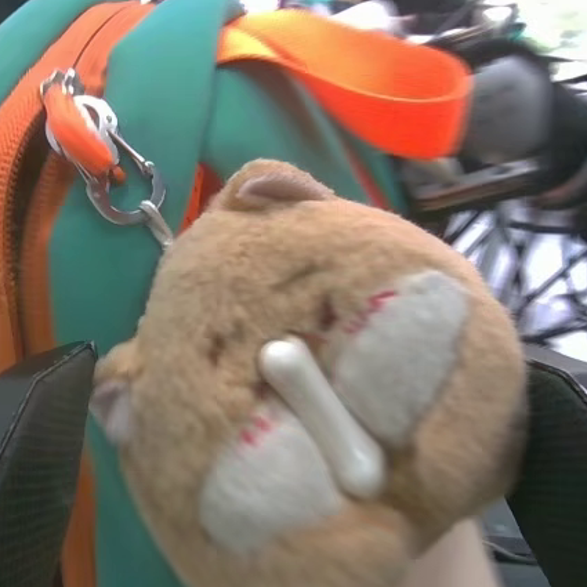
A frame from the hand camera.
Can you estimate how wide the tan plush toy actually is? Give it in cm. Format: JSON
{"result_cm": 6.4}

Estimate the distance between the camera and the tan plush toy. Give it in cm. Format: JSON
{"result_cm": 7.9}

